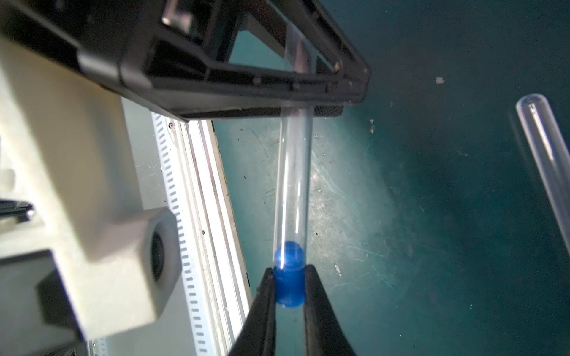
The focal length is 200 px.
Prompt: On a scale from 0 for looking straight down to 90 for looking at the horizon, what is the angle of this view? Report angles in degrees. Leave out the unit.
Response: 29

